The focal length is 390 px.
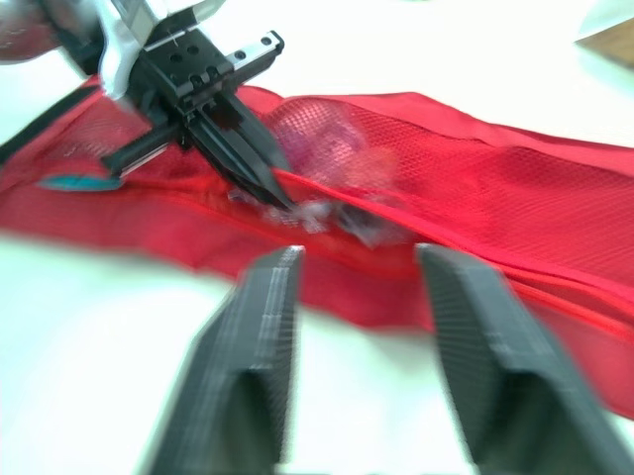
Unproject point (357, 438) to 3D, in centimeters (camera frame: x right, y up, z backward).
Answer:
(1.6, -8.0, -15.1)

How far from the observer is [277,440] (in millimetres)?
72

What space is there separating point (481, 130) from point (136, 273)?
0.24 meters

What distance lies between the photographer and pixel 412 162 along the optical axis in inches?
9.29

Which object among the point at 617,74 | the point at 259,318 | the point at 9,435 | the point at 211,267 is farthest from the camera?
the point at 617,74

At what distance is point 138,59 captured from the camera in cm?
18.7

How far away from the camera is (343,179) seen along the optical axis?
8.69 inches

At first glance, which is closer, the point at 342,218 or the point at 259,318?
the point at 259,318

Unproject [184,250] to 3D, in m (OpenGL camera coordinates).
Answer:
(-0.074, -0.007, -0.214)

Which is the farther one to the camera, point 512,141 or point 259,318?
point 512,141

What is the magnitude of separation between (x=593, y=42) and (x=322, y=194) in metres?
0.43

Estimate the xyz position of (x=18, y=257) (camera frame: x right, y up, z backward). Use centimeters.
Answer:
(-16.6, -1.1, -20.9)

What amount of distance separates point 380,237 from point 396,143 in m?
0.07

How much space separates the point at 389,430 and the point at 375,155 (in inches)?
6.01

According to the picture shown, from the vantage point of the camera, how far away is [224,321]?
0.07 m

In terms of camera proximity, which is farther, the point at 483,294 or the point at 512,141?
the point at 512,141

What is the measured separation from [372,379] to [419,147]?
0.480 feet

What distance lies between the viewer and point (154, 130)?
0.20 m

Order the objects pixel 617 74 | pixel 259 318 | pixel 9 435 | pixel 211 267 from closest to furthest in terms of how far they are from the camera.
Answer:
pixel 259 318 → pixel 9 435 → pixel 211 267 → pixel 617 74

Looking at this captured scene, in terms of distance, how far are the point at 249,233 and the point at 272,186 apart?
34 mm

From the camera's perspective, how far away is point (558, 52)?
416mm

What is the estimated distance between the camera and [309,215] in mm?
209

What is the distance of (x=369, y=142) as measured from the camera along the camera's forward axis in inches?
9.47
